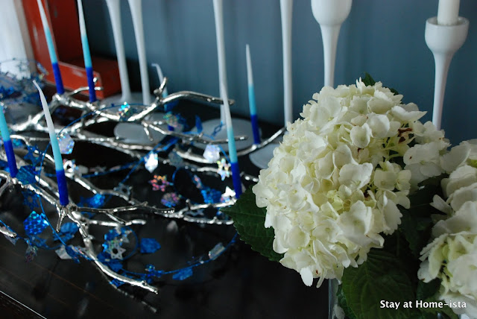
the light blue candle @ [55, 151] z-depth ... 35.6 in
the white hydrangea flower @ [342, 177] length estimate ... 6.0 in
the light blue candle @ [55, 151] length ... 5.4 in
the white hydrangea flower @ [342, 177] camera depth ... 25.1 in
